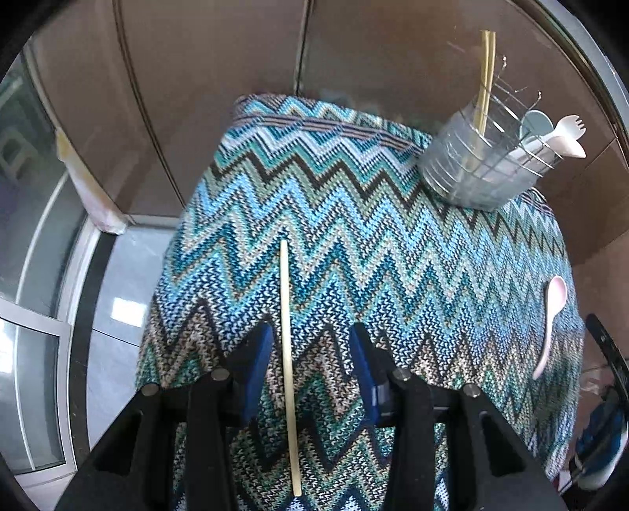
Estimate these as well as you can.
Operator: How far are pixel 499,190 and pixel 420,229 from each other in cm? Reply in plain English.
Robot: Somewhere around 11.7 cm.
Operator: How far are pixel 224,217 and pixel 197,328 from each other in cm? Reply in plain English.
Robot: Somewhere around 9.1 cm.
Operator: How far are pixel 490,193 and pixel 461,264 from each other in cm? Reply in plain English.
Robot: Somewhere around 9.4 cm.
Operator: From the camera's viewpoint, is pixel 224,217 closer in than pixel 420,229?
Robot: yes
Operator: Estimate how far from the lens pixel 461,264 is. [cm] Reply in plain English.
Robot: The camera is 20.5 cm from pixel 461,264.
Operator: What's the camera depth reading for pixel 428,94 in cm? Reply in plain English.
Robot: Its depth is about 23.4 cm.
